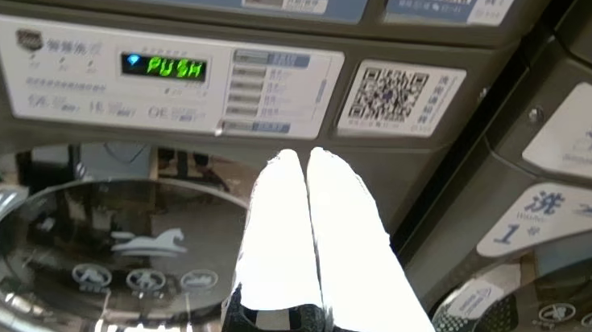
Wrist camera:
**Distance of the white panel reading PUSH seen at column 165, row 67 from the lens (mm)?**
Somewhere near 436 mm.

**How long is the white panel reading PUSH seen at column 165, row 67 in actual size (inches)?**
Around 10.9 in long.

